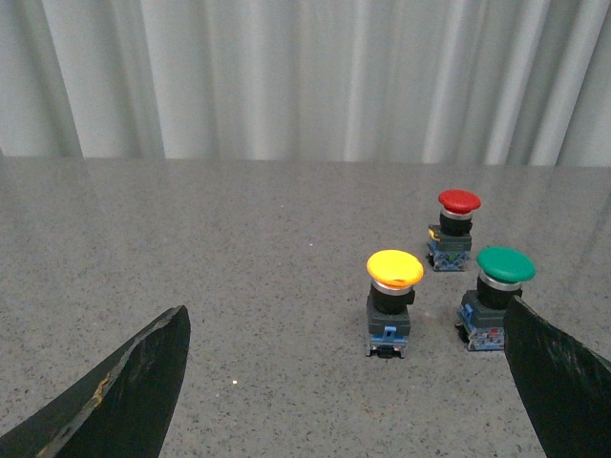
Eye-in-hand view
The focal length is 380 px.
Suppose a half-photo thumbnail must include the green-capped button at (x=506, y=264). Which half, right or left, should it show? -> Right
If the green-capped button at (x=506, y=264) stays put and the yellow button at (x=397, y=269) is nudged sideways toward it, is the yellow button at (x=397, y=269) nudged left or right? -> Right
Is the red-capped button at (x=456, y=200)'s pixel x-coordinate less than half the image width? -> No
